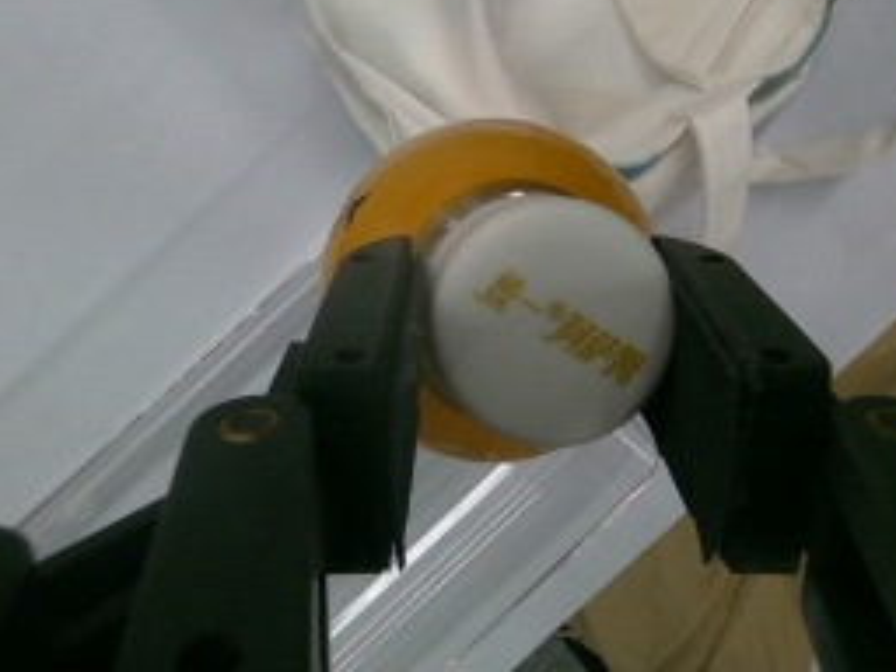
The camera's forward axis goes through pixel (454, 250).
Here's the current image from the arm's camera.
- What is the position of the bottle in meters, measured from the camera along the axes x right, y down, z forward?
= (0.007, -0.005, 0.092)
